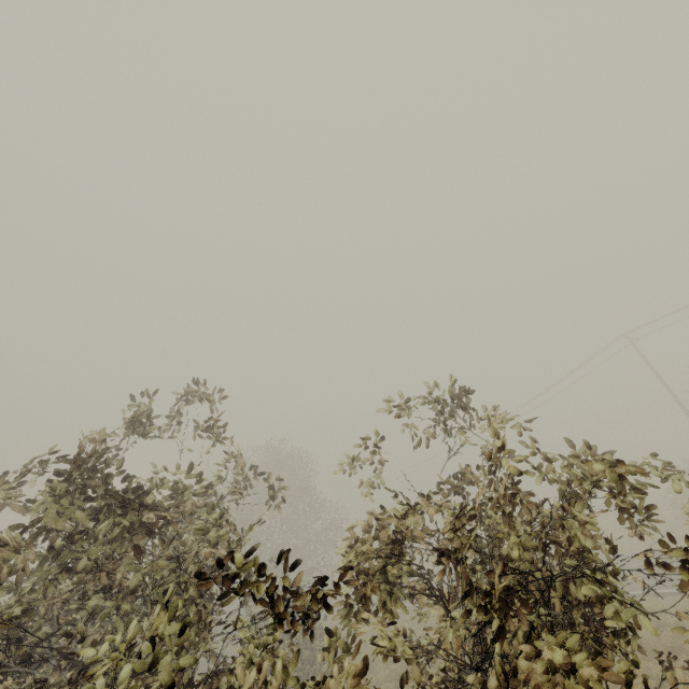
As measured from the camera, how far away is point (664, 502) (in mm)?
28906

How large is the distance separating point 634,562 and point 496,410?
2086 centimetres

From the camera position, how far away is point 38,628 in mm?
4551

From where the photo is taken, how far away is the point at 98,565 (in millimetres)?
4133

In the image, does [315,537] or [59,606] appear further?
[315,537]

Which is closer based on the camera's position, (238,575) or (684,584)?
(238,575)

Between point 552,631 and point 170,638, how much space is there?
384cm

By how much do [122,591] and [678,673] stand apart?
4.99m

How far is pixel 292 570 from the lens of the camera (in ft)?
5.00

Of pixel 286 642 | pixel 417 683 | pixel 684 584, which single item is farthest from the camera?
pixel 286 642

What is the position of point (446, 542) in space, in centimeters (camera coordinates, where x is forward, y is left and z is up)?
(369, -109, -212)

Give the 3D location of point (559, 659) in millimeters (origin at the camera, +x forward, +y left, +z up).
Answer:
(1846, -1151, -1687)

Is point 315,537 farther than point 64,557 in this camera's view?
Yes

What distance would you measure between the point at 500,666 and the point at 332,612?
1.11m

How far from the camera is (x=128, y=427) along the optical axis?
509 cm

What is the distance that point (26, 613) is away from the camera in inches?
140

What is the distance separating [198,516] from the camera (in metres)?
5.55

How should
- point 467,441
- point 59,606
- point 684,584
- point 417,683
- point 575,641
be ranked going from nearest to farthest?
point 575,641 → point 417,683 → point 684,584 → point 467,441 → point 59,606

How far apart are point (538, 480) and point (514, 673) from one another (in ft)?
4.34

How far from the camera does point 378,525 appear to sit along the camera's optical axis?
3652 mm

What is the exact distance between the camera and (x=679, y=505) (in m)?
22.4

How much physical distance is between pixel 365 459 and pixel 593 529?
2466 mm
